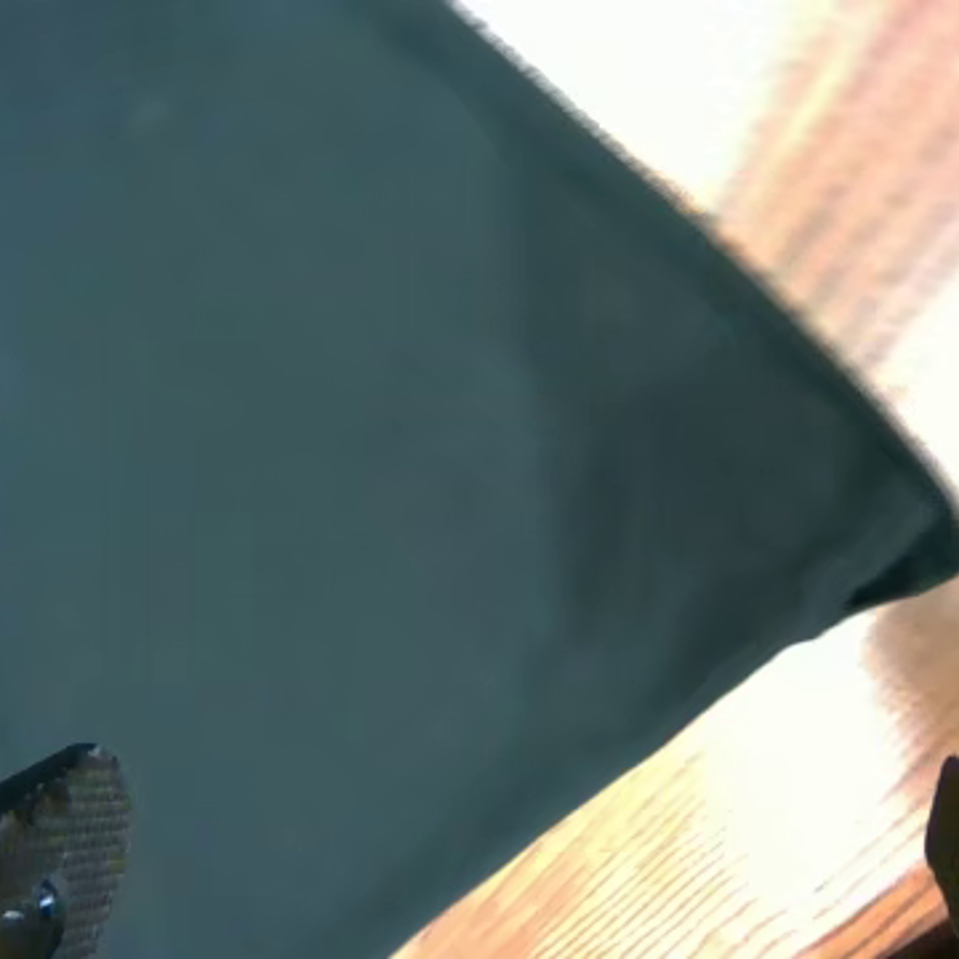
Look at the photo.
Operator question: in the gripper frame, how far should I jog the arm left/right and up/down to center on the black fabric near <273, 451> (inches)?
Move the gripper 2.9 in left and 1.0 in down.
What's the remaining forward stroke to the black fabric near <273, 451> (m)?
0.156 m forward.
